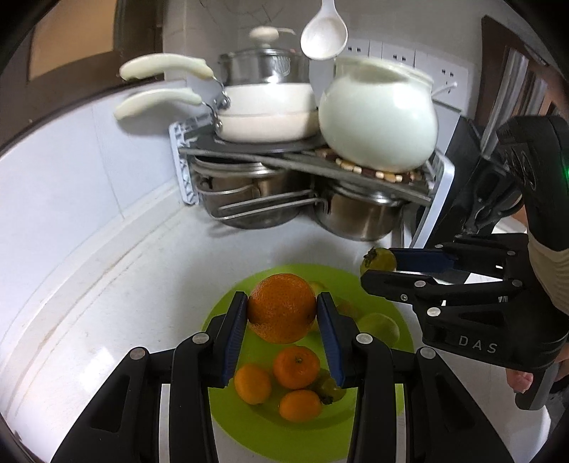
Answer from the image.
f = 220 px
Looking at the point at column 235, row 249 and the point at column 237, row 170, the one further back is the point at column 235, row 249.
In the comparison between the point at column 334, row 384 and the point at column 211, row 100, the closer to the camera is the point at column 334, row 384.
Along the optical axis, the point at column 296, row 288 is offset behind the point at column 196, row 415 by 2.8 inches.
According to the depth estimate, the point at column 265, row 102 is 9.7 inches from the camera.
